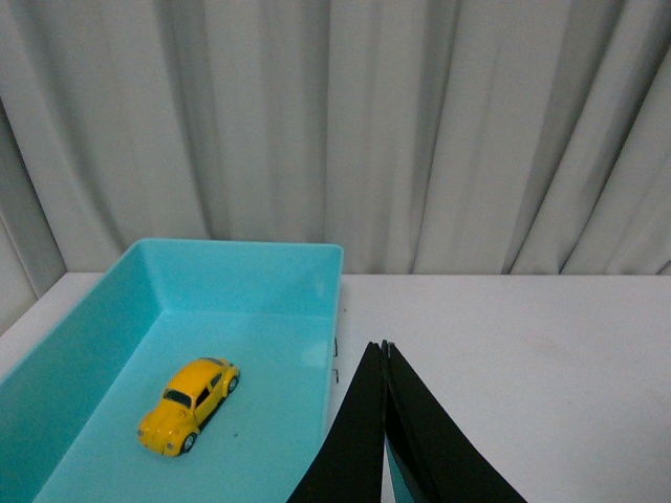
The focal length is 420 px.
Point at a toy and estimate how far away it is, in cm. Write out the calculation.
Position in the image: (169, 430)
Endpoints: (166, 389), (207, 418)
Span in pixels = sqrt((207 - 166)^2 + (418 - 389)^2) = 50 px
Physical span ≈ 4.5 cm
Distance from the camera = focal length * physical span / span in pixels = 420 * 4.5 / 50 = 37.8 cm
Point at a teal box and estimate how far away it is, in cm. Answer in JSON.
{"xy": [194, 301], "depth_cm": 51.9}
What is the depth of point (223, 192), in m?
0.54
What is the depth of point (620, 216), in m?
0.55
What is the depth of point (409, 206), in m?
0.55
